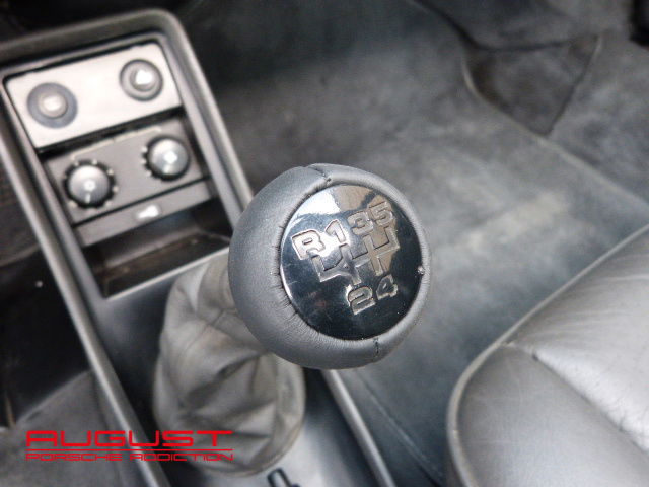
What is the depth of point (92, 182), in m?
0.295
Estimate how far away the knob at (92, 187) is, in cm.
30.3
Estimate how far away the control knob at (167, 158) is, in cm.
33.6
